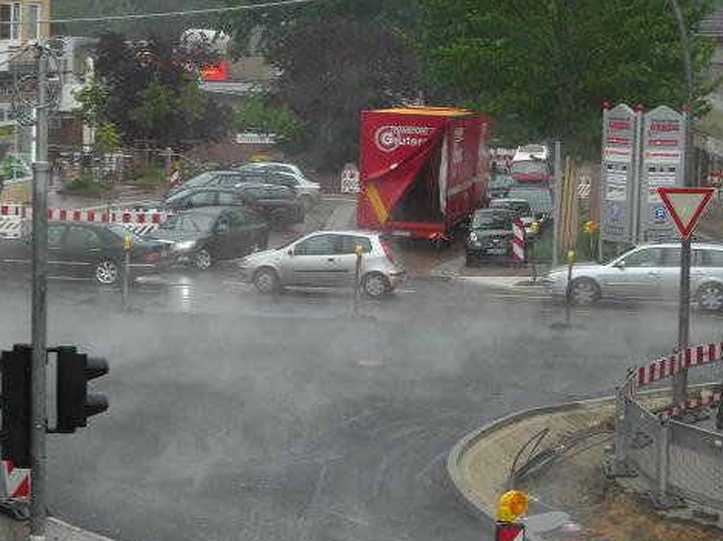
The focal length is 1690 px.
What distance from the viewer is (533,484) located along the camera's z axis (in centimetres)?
1897

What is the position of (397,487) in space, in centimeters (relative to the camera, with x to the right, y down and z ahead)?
(39, 236, 1830)

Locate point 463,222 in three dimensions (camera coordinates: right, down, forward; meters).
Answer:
(2.88, -1.36, 47.70)

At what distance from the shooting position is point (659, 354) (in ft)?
91.4

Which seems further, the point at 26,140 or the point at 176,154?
the point at 176,154

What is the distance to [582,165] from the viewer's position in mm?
53575

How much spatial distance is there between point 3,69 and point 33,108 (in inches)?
1597

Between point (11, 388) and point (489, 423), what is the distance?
39.6ft

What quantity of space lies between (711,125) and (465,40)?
18.3m

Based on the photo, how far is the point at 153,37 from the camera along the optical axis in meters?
64.5

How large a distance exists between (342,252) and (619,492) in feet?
57.9

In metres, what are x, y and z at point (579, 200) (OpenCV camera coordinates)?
(6.13, -1.97, 47.87)

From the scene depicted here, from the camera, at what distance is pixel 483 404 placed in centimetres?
2319

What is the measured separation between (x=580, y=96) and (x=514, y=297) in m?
14.4

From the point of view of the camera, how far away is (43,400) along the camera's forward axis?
1010cm

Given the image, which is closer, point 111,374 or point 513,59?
point 111,374

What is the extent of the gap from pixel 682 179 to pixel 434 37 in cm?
2185

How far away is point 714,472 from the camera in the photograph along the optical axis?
16.3 meters

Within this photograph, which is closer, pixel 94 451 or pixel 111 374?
pixel 94 451

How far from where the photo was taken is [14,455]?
10.1 metres

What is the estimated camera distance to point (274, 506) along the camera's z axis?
17.3 meters

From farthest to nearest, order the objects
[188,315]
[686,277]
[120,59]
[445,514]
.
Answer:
1. [120,59]
2. [188,315]
3. [686,277]
4. [445,514]

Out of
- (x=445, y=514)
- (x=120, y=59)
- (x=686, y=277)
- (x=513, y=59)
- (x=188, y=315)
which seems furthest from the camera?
(x=120, y=59)
